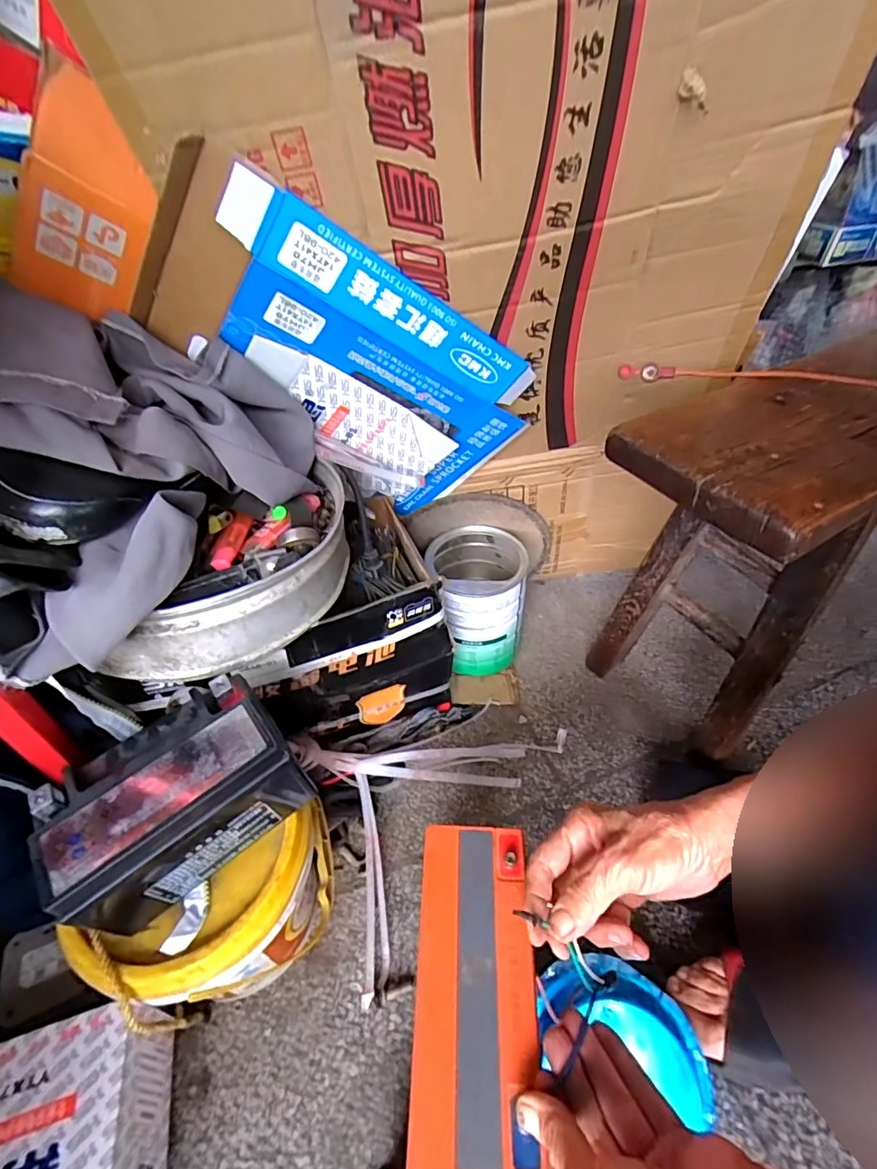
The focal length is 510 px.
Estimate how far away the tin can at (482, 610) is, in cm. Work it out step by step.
Edge pixels: (475, 525), (475, 677)
Actual size ≈ 20.4 cm
Apparent size = 677 - 525 = 152 px
Distance from the camera = focal length · actual size / apparent size = 510 · 20.4 / 152 = 68.4 cm
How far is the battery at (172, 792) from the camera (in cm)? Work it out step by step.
Edge pixels: (41, 902), (275, 726)
Actual size ≈ 20.4 cm
Apparent size = √((275 - 41)² + (902 - 726)²) = 293 px
Distance from the camera = focal length · actual size / apparent size = 510 · 20.4 / 293 = 35.5 cm
